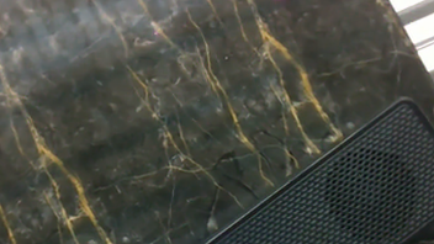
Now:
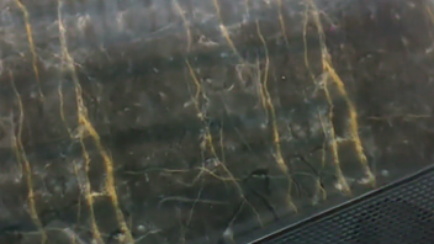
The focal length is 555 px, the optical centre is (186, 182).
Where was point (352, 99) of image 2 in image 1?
[299, 61]
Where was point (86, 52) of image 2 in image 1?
[28, 83]
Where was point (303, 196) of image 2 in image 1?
[276, 168]
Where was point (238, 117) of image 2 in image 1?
[192, 108]
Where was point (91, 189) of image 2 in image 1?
[67, 214]
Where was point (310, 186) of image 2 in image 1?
[279, 157]
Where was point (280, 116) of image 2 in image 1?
[233, 96]
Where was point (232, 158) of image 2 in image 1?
[196, 149]
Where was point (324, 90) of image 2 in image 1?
[270, 60]
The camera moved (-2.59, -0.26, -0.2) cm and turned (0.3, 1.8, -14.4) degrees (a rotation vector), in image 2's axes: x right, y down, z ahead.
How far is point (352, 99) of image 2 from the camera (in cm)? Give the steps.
In image 1: (299, 61)
Lens distortion: small
With the camera's turn undone = (299, 61) rotated by (-0.3, -1.8, 14.4) degrees = (307, 94)
Parallax in x = 307 - 352 = -45 px
Pixels from centre = 307 - 186 = 121 px
Depth = (focal length * move right - pixels from centre * move ahead) / parallax = (555 * (-2.59) - 121 * (-0.2)) / (-45) = (-1437.45 - (-24.2)) / (-45) = -1413.25 / (-45) = 31.4 cm
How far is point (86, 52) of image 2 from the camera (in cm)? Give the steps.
In image 1: (28, 83)
Lens distortion: small
With the camera's turn undone = (28, 83) rotated by (-0.3, -1.8, 14.4) degrees = (39, 46)
Parallax in x = 39 - 86 = -47 px
Pixels from centre = 39 - 186 = -147 px
Depth = (focal length * move right - pixels from centre * move ahead) / parallax = (555 * (-2.59) - (-147) * (-0.2)) / (-47) = (-1437.45 - 29.4) / (-47) = -1466.85 / (-47) = 31.2 cm
